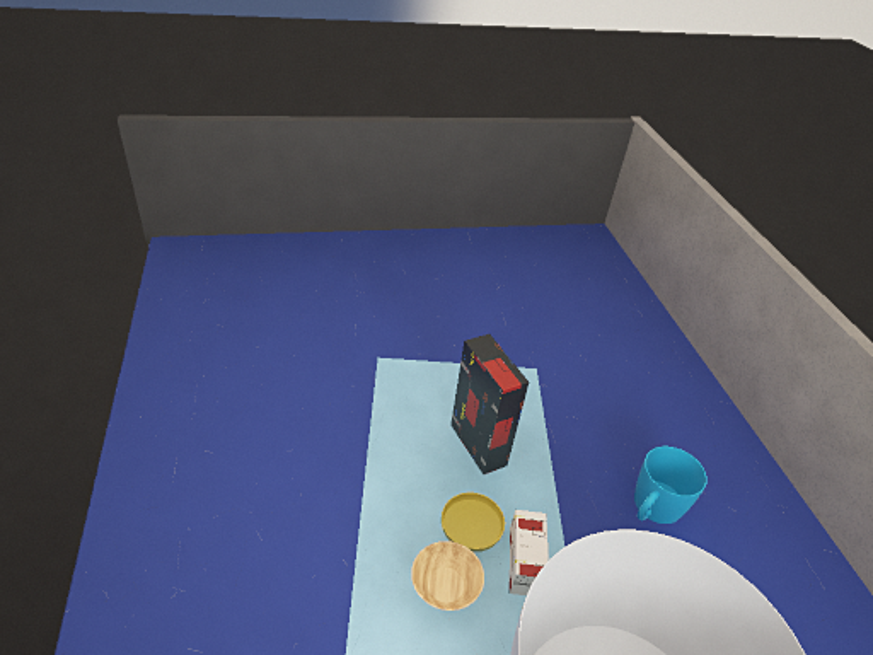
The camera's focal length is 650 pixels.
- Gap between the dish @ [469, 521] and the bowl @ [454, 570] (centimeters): 1.1
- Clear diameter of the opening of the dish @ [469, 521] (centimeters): 7.5
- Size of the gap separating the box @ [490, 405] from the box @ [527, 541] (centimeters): 8.4
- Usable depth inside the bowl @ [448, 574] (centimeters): 2.3
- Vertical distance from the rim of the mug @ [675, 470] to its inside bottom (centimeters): 6.4
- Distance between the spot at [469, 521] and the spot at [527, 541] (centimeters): 8.8
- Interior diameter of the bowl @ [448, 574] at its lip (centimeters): 7.8
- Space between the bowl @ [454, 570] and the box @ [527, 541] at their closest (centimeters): 3.2
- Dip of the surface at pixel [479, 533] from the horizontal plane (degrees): 0
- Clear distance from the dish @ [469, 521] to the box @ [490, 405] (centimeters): 4.0
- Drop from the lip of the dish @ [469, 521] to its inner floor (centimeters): 1.1
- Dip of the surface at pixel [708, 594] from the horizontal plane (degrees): 86
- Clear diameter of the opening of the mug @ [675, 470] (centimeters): 7.4
